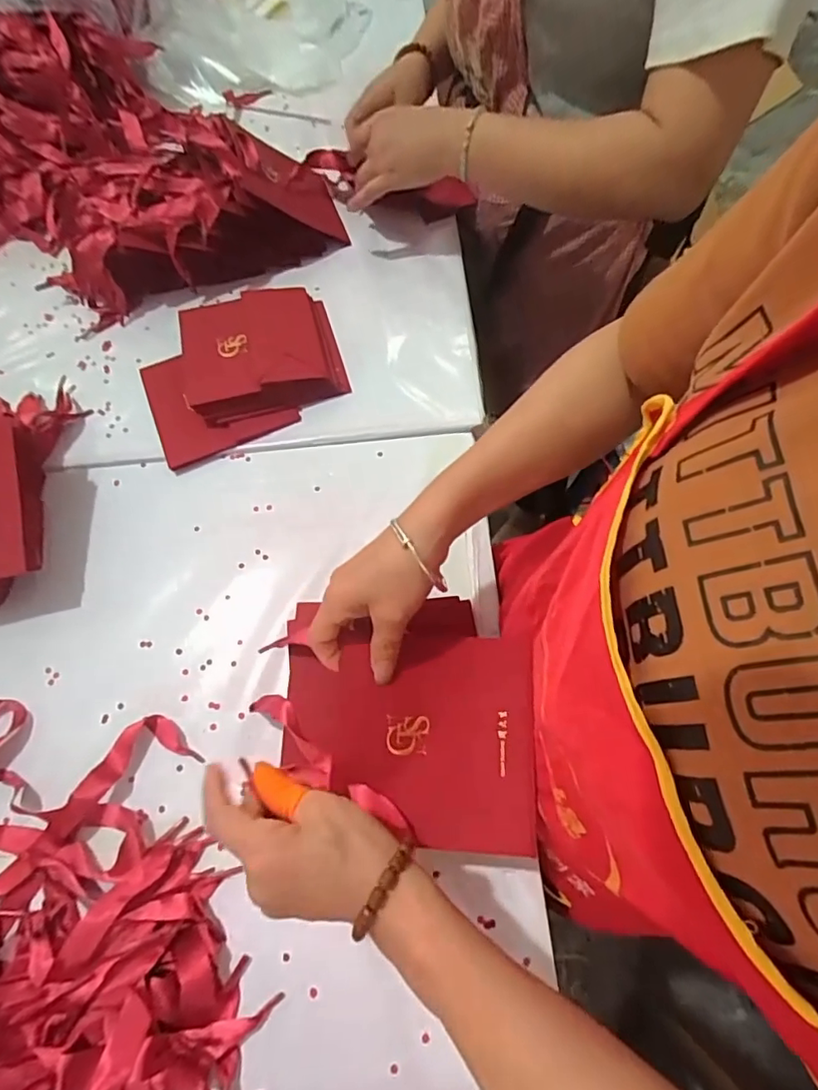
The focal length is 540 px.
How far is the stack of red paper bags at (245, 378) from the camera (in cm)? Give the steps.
Edge pixels: (147, 401), (335, 339)
Real size: about 20.6 cm
Size in pixels = sqrt((335 - 147)^2 + (401 - 339)^2) = 198 px
Depth = focal length * real size / size in pixels = 540 * 20.6 / 198 = 56.2 cm
